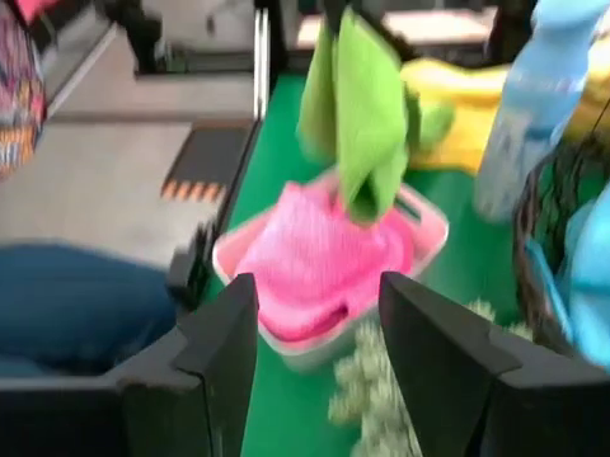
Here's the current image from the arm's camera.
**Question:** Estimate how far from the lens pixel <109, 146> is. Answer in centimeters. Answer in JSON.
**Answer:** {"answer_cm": 204.4}

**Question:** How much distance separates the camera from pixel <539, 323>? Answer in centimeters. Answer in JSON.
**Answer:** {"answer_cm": 30.8}

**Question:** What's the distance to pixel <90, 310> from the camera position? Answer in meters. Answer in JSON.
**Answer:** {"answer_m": 0.584}

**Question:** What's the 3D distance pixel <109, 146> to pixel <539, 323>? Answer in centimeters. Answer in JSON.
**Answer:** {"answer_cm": 214.9}

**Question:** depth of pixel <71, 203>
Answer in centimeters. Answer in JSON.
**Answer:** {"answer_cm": 181.8}

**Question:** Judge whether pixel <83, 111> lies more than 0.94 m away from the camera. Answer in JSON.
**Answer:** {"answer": true}

